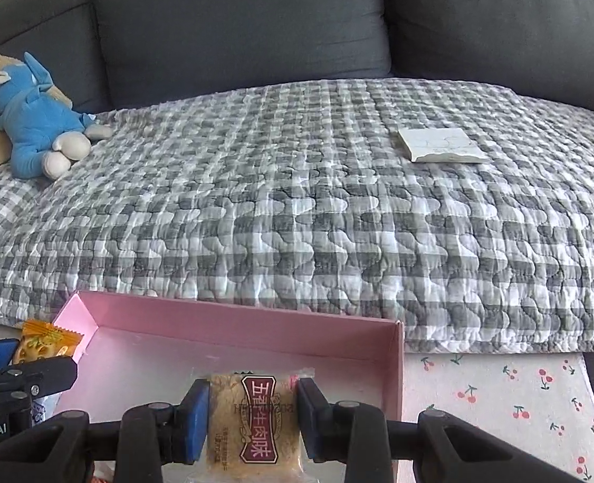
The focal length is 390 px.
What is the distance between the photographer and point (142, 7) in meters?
0.64

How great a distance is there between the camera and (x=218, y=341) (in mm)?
282

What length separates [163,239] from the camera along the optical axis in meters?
0.32

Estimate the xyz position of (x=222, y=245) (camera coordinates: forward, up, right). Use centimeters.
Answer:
(30.8, -0.3, -5.9)

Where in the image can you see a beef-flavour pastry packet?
(256, 430)

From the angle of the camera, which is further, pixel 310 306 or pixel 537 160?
pixel 537 160

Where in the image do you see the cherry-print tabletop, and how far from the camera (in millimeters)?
[520,393], 239 millimeters

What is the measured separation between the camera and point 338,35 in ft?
2.11

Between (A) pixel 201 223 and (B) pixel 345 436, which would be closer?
(B) pixel 345 436

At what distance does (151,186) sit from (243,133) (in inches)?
6.26

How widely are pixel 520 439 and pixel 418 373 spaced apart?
0.303ft

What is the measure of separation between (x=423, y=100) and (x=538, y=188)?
279 mm

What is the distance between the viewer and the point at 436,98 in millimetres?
551

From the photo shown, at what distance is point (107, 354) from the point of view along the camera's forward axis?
28.3 cm

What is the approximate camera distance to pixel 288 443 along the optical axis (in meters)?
0.12

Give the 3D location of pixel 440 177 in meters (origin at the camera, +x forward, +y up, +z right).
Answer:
(0.327, 0.058, 0.126)

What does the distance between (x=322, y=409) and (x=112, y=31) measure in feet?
2.71

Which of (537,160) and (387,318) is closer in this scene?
(387,318)

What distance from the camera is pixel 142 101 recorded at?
69.7 centimetres
